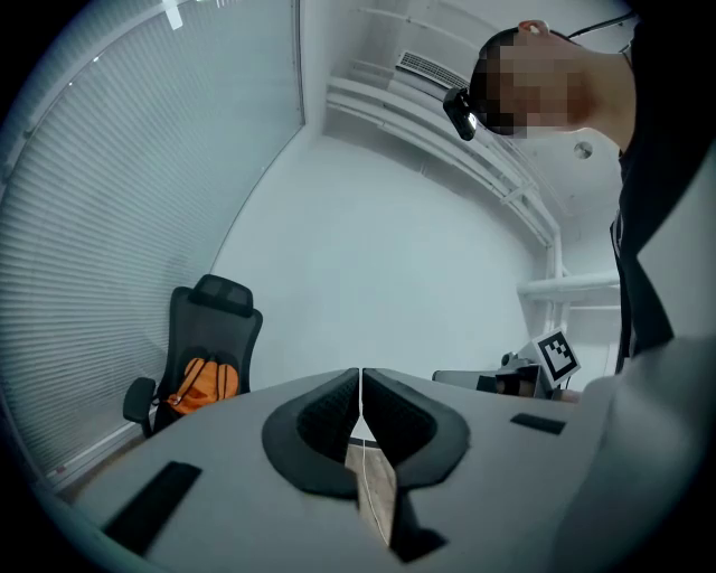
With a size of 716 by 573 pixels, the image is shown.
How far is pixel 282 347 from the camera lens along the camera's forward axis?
3.767 feet

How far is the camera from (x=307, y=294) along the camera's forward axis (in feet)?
3.990

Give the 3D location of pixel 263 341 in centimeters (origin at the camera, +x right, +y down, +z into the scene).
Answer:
(-70.7, 42.5, 112.7)

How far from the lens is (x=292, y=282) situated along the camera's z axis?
120.8 cm

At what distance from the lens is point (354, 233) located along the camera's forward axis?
1318 millimetres

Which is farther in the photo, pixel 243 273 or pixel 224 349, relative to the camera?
pixel 243 273

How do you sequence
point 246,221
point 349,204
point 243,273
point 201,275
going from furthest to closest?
point 349,204 > point 243,273 > point 246,221 > point 201,275

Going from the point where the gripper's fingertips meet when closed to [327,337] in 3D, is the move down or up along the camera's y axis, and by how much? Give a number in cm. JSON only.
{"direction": "down", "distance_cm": 33.6}

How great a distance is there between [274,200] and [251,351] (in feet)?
3.818

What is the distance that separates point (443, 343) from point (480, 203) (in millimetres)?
1619

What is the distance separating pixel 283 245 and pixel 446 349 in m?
1.624

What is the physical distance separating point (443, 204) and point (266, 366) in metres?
2.137

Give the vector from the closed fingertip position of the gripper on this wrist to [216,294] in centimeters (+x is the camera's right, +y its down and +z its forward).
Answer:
(-77.3, 0.0, 64.4)

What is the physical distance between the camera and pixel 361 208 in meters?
1.353

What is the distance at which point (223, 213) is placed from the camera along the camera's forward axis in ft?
2.604

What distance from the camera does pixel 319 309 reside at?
122.0 cm

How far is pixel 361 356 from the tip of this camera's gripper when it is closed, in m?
1.226

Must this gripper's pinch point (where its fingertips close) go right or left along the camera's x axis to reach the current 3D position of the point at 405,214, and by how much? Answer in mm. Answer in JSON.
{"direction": "right", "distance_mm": 410}

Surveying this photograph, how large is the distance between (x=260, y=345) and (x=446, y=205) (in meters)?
2.091

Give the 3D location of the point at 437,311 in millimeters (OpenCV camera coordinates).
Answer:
(683, 230, 1364)

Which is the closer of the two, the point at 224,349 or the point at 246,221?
the point at 224,349

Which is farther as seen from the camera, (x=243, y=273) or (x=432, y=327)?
(x=432, y=327)

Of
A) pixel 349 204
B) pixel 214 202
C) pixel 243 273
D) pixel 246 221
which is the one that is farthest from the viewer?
pixel 349 204

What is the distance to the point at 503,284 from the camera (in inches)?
60.31

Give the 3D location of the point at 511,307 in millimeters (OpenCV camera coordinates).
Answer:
(1744, 254, 1527)

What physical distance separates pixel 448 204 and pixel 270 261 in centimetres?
173.5

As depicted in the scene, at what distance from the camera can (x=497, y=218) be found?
1.614m
